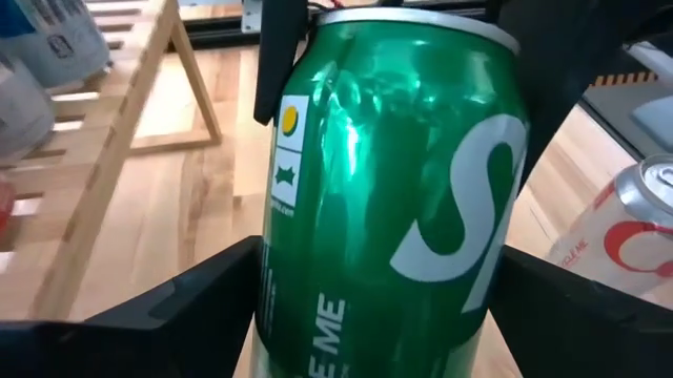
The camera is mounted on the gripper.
How far should the hand move laterally to line up with the red can at pixel [613, 248]?
17.2 cm right
how far ahead of the gripper tips is the red can at pixel [613, 248] along its axis
10.3 cm
how to center the jaws on the green Sprite can at pixel [401, 138]? left or right, up or down, how much
0.2 cm right and 4.3 cm up
How far from the camera would you say the green Sprite can at pixel [401, 138] is?
6.4 cm
